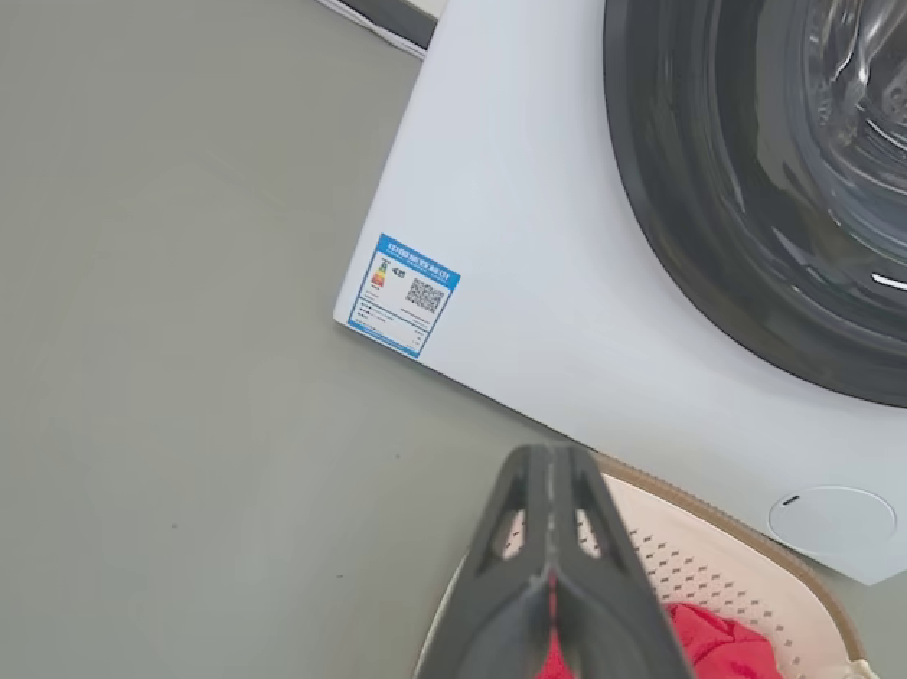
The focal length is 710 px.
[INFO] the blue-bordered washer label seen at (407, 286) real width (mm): 67
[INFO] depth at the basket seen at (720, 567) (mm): 537
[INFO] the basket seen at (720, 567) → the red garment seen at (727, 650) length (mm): 61
